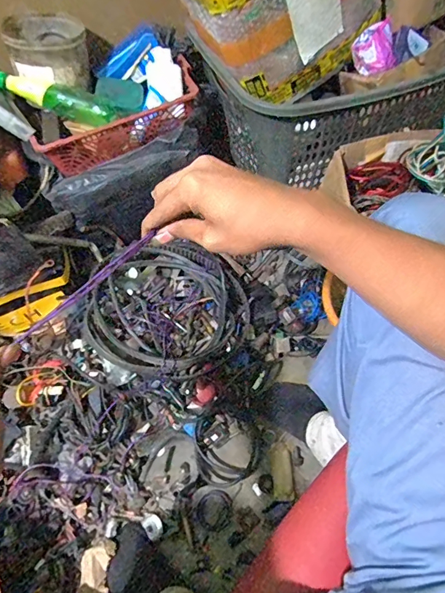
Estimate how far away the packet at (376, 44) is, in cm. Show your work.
Endpoints: (374, 23), (374, 75)
Actual span ≈ 9.9 cm
Span in pixels = 75 - 23 = 52 px
Focal length ≈ 430 px
Distance = focal length · actual span / span in pixels = 430 · 9.9 / 52 = 81.9 cm
